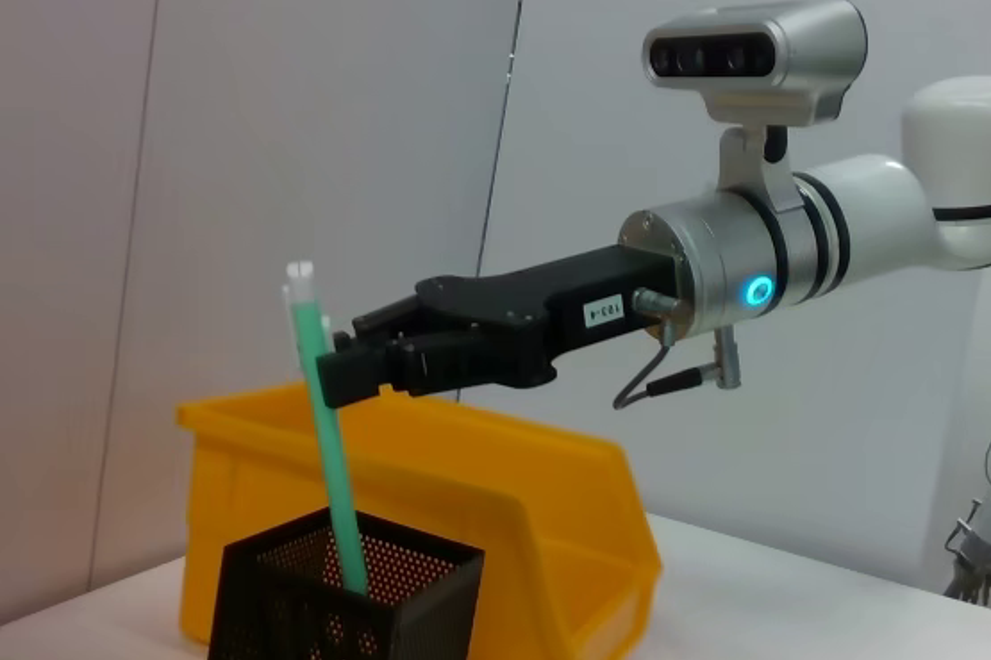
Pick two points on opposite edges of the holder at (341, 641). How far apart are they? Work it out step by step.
True size ≈ 9.8 cm
Edge pixels: (212, 616), (469, 651)
Size in pixels = sqrt((469 - 212)^2 + (651 - 616)^2) = 259 px
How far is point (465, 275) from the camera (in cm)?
92.9
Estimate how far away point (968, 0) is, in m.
0.812
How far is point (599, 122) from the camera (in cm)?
90.1
